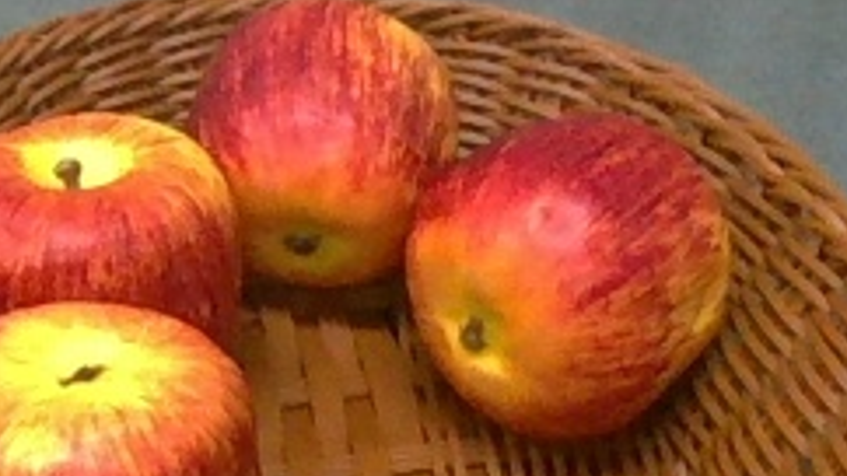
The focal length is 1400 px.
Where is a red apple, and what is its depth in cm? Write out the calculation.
Location: (327, 99)
Edges: (252, 270), (379, 9)
Size in the image = √((379 - 252)² + (270 - 9)²) = 290 px
Actual size ≈ 7.5 cm
Distance = focal length · actual size / size in the image = 1400 · 7.5 / 290 = 36.2 cm
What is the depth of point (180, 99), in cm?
41.6
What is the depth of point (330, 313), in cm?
37.4
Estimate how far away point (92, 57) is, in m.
0.405
